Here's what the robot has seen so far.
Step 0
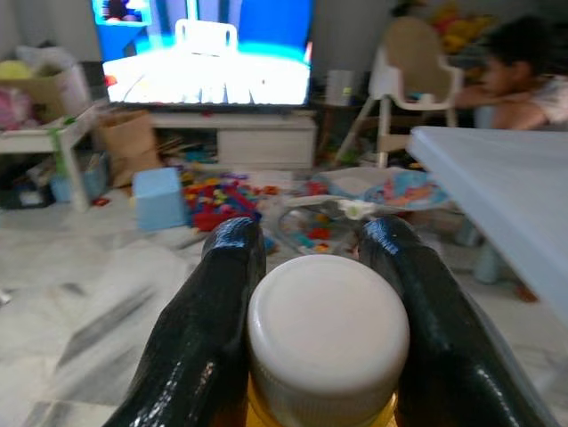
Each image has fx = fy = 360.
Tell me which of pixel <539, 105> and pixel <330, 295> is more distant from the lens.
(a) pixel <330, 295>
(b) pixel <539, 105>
b
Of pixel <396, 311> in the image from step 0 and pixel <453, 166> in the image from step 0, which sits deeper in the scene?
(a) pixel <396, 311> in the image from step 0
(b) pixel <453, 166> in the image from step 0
b
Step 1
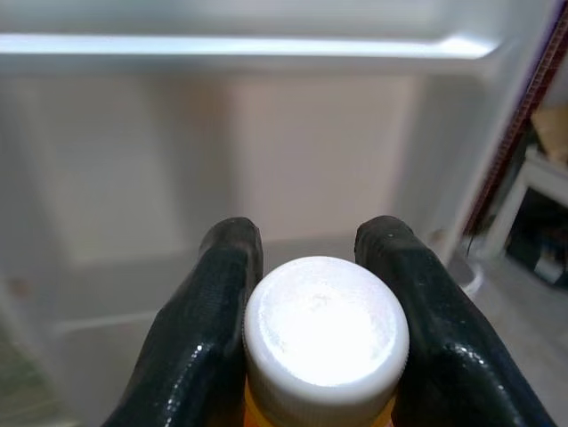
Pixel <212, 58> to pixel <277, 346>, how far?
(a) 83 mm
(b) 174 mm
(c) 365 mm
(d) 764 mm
b
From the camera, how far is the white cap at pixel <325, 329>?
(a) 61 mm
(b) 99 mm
a
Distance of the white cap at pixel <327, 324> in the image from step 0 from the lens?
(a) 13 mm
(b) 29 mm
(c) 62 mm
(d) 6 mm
c
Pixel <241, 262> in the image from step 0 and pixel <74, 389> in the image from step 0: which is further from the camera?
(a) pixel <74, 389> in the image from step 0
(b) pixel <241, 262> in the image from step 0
a
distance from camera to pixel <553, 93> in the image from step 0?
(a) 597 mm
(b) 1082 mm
b
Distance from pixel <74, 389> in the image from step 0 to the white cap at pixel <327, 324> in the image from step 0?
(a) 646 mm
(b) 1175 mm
b
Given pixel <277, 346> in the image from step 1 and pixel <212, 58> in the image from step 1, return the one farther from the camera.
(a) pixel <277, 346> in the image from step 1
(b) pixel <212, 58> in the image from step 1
b
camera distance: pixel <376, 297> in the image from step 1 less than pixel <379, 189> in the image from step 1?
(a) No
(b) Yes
b
